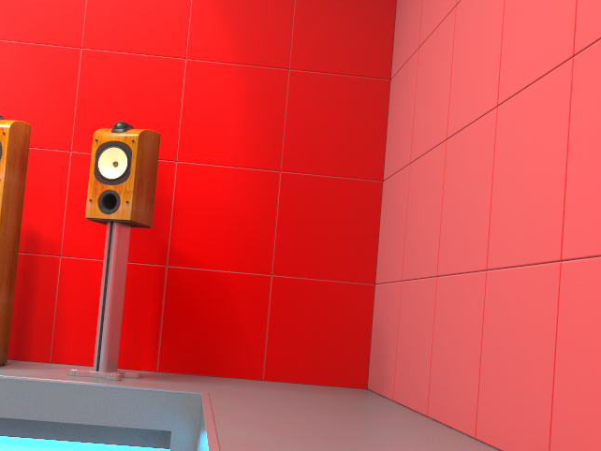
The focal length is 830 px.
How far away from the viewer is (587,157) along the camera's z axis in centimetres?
195

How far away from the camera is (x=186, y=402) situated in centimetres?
306

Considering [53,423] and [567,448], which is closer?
[567,448]

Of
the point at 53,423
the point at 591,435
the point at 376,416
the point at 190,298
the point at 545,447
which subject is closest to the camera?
the point at 591,435

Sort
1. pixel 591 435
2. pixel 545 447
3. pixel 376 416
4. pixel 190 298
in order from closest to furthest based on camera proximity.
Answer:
pixel 591 435 → pixel 545 447 → pixel 376 416 → pixel 190 298

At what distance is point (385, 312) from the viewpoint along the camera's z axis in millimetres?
3746

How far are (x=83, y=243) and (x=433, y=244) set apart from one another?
66.1 inches

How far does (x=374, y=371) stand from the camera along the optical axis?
3830 mm

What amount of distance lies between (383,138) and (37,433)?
2.09 meters

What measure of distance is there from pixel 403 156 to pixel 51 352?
184 centimetres

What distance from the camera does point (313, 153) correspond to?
13.2 feet

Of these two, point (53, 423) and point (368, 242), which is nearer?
point (53, 423)

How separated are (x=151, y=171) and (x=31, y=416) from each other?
1.12m

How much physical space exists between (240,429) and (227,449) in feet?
1.10

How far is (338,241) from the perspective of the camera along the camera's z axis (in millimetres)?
3999

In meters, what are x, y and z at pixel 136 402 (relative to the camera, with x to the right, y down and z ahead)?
(-0.61, 0.66, 3.04)

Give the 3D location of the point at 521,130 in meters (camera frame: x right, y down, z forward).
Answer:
(0.61, -0.26, 2.36)

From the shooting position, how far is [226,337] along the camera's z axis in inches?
153

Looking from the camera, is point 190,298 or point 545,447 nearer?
point 545,447

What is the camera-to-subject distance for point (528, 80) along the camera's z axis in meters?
2.36

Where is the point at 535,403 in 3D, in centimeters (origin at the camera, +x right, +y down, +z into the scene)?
(58, 44, 208)

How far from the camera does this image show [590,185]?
1925 millimetres

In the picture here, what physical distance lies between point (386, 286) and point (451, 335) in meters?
1.00
